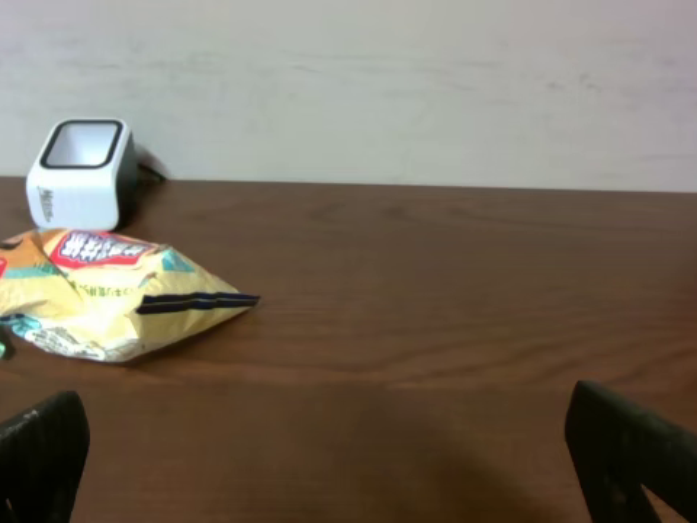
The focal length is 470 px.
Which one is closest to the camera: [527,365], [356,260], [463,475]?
[463,475]

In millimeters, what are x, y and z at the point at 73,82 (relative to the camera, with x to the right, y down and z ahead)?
(-325, -212, 531)

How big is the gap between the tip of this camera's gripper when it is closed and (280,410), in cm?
21.8

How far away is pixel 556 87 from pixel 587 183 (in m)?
0.14

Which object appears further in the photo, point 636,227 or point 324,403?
point 636,227

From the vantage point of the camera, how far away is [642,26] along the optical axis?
53.6 centimetres

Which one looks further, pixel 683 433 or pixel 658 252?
pixel 658 252

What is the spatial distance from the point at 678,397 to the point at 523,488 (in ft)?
0.48

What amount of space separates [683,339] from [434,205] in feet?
0.92

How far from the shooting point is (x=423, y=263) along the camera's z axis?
460 millimetres

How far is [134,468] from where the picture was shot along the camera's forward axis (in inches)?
10.20

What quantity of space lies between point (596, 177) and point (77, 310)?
0.61 metres

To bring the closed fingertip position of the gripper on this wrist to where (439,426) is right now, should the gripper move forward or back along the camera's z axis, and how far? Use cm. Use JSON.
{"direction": "forward", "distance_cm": 20.3}

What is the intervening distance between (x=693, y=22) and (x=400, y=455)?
1.882 ft

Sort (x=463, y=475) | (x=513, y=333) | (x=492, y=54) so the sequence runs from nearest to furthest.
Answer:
(x=463, y=475), (x=513, y=333), (x=492, y=54)

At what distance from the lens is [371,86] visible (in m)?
0.55

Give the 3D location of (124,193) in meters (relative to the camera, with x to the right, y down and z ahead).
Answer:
(-0.241, -0.073, 0.491)

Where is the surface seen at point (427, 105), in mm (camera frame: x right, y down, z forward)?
(94, -186, 568)

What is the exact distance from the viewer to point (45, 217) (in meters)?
0.46

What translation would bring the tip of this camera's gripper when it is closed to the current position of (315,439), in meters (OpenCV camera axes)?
(-0.014, 0.073, 0.190)

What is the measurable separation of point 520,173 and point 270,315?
0.40 metres

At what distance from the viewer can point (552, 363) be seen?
0.35 meters

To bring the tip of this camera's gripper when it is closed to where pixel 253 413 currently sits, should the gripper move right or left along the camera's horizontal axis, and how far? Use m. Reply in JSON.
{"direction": "left", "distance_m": 0.054}

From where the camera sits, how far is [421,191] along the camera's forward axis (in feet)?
2.00

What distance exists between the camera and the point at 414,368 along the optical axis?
340 millimetres

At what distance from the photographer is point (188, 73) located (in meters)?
0.54

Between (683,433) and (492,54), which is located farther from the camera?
(492,54)
